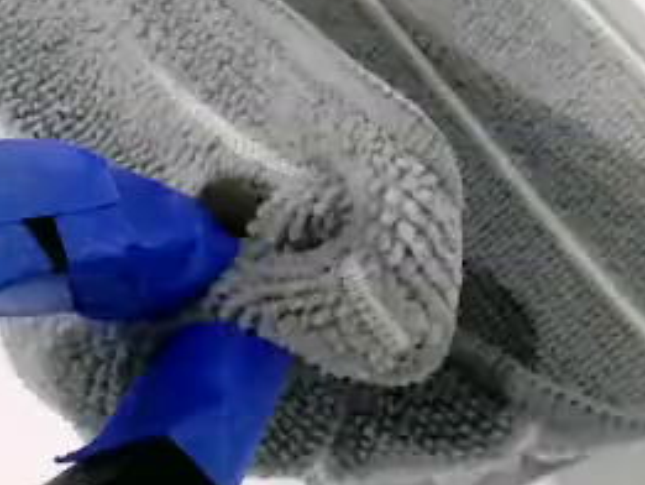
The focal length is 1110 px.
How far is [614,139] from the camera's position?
17.9 cm

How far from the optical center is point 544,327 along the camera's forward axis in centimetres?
18.1

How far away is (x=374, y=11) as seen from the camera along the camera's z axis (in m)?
0.190

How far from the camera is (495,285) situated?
0.601 feet

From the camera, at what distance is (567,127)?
0.181 metres

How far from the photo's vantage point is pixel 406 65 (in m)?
0.188
